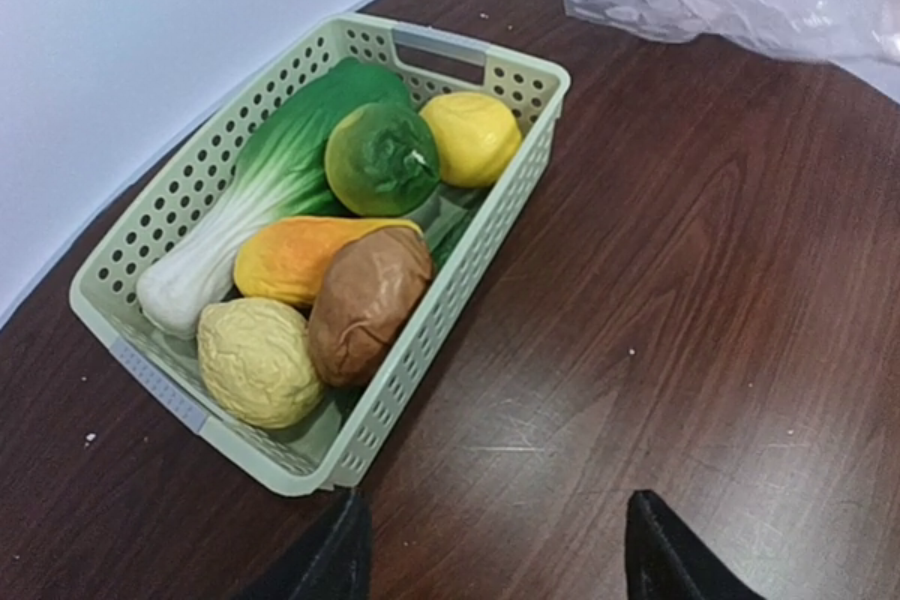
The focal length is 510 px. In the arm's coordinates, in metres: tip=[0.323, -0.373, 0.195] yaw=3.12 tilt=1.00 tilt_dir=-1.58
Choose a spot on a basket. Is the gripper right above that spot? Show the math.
Basket: pixel (191, 176)
Spot straight below the gripper: (503, 536)
Offset right in the picture ≈ -0.210 m
Offset up in the picture ≈ 0.200 m
Picture right, in the arm's axes = (cos(yaw), sin(yaw)) = (cos(3.12), sin(3.12)) = (-1.000, 0.022)
Picture up, in the arm's axes = (-sin(yaw), cos(yaw)) = (-0.022, -1.000)
Move = offset right × picture right + offset up × picture up = -0.210 × (-1.000, 0.022) + 0.200 × (-0.022, -1.000) = (0.206, -0.205) m
Goal = tip + move = (0.323, -0.373) + (0.206, -0.205) = (0.529, -0.578) m
Distance to move = √(0.206² + (-0.205)²) = 0.291 m
Lined up (within 0.02 m)? 0.291 ≥ 0.02, so no
